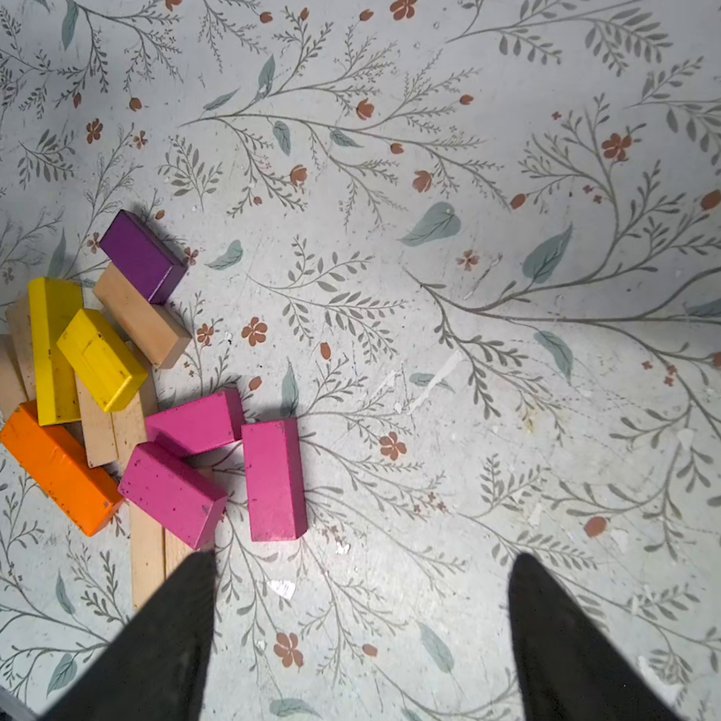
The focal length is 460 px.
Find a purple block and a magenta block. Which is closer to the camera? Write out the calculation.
Purple block: pixel (141, 257), depth ≈ 29.8 cm
Magenta block: pixel (164, 487), depth ≈ 25.9 cm
Compare the depths: 25.9 < 29.8
Answer: magenta block
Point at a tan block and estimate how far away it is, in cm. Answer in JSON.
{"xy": [150, 325], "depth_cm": 29.2}
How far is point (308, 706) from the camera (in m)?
0.251
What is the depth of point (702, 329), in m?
0.209
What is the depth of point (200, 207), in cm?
30.3
